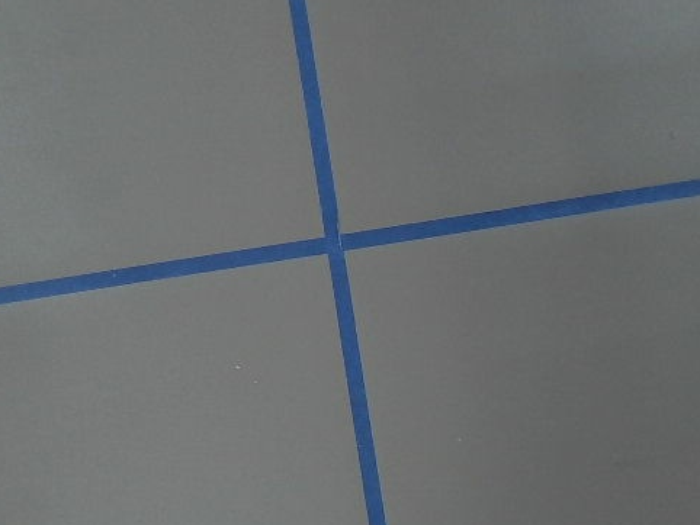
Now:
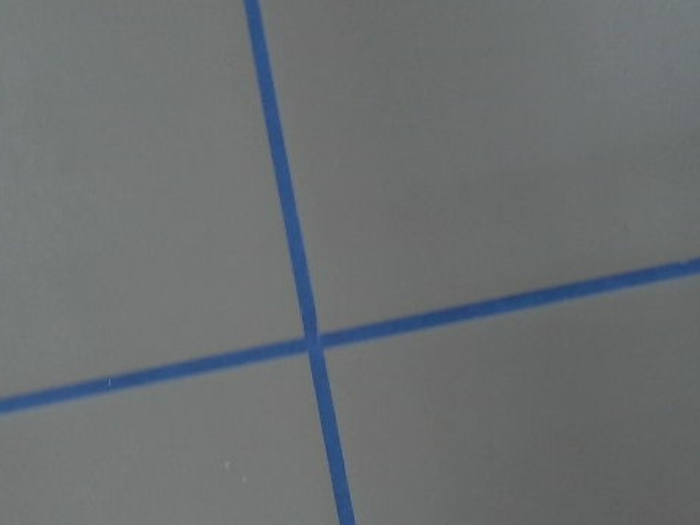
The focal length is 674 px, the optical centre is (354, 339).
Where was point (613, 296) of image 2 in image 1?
[654, 207]
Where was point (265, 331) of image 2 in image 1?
[283, 227]
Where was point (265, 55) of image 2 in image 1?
out of view
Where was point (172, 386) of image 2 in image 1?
[182, 282]
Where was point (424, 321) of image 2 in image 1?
[454, 224]
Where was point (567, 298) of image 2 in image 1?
[606, 206]
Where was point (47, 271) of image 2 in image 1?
[50, 152]
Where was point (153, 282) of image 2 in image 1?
[165, 169]
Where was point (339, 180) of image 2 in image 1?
[369, 68]
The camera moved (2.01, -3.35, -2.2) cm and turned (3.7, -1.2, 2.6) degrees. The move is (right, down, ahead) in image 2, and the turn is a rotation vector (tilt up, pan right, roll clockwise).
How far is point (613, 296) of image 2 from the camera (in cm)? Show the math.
Match in image 1: (654, 207)
Lens distortion: small
Corrected for the turn = (654, 207) rotated by (-3.7, 1.2, -2.6) degrees = (662, 237)
Shift in y = 237 - 296 = -59 px
Pixels from centre = 237 - 339 = -102 px
Depth = (focal length * move down - pixels from centre * move ahead) / shift = (674 * (-3.35) - (-102) * (-2.2)) / (-59) = (-2257.9 - 224.4) / (-59) = -2482.3 / (-59) = 42.1 cm
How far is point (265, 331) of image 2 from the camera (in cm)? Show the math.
Match in image 1: (283, 227)
Lens distortion: small
Corrected for the turn = (283, 227) rotated by (-3.7, 1.2, -2.6) degrees = (294, 274)
Shift in y = 274 - 331 = -57 px
Pixels from centre = 274 - 339 = -65 px
Depth = (focal length * move down - pixels from centre * move ahead) / shift = (674 * (-3.35) - (-65) * (-2.2)) / (-57) = (-2257.9 - 143) / (-57) = -2400.9 / (-57) = 42.1 cm
